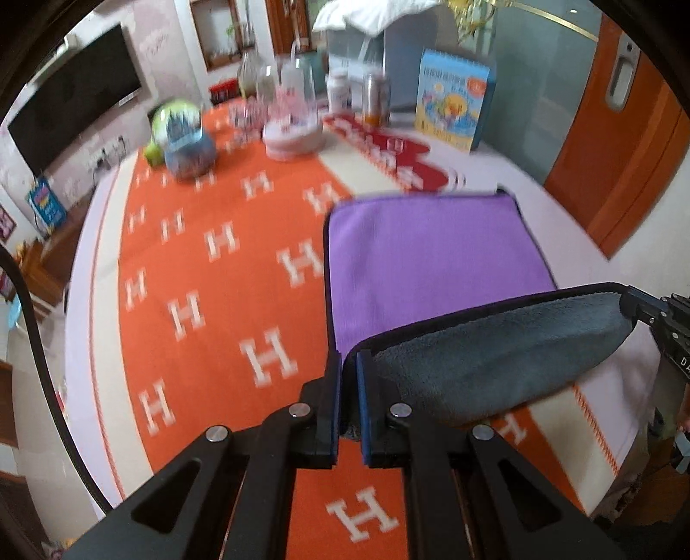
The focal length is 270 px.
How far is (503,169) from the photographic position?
1.265ft

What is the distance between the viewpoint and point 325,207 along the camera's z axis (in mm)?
337

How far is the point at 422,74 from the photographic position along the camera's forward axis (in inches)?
13.13

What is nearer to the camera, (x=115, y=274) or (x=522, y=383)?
(x=522, y=383)

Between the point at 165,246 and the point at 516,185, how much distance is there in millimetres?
577

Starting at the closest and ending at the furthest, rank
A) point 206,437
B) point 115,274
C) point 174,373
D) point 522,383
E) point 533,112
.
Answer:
point 206,437 < point 522,383 < point 174,373 < point 115,274 < point 533,112

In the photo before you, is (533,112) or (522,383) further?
(533,112)

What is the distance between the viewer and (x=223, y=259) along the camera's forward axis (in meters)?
0.305

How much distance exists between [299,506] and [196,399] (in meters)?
0.145

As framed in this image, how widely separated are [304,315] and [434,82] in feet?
1.440

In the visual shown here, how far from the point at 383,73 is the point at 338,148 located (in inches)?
7.07

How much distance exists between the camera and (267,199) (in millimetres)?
353

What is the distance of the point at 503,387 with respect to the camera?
166mm

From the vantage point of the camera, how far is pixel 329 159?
1.296ft

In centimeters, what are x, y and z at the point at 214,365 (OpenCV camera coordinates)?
(-13.2, 7.6, 24.0)

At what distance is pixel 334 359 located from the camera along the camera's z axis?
0.367 feet

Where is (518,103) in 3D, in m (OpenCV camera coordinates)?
(0.408, -0.440, 0.398)

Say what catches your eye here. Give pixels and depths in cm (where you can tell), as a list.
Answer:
- grey underside (495, 353)
- can (375, 99): 38.8 cm
- orange tablecloth (207, 275): 29.5 cm
- towel (431, 250): 29.0 cm
- pink domed ornament (293, 129): 37.2 cm
- blue box (453, 107): 35.3 cm
